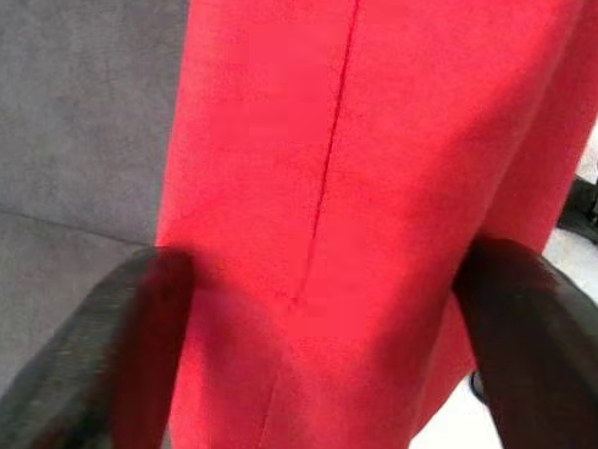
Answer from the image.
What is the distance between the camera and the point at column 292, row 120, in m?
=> 0.083 meters
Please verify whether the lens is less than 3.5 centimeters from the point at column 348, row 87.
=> no
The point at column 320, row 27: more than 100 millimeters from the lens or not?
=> no
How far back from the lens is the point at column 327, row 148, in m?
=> 0.082 meters
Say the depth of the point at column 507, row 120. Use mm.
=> 75 millimeters
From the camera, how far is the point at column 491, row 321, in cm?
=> 8.2 centimeters
